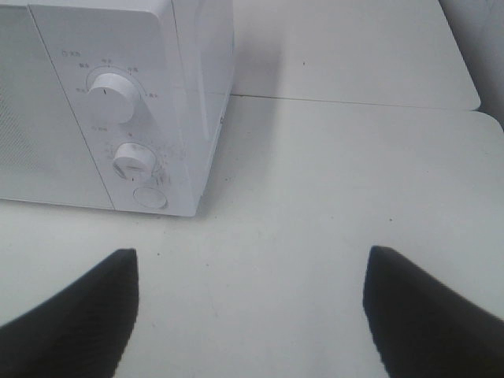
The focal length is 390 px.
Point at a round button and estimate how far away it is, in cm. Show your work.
Position in the image: (114, 98)
Opposite edges: (102, 121), (124, 77)
Apparent size = sqrt((124 - 102)**2 + (121 - 77)**2) = 49 px
Actual size ~ 4.1 cm
Distance from the camera = focal length * actual size / apparent size = 390 * 4.1 / 49 = 32.6 cm
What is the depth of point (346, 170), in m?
0.51
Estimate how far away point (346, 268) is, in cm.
41.5
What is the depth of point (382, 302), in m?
0.11
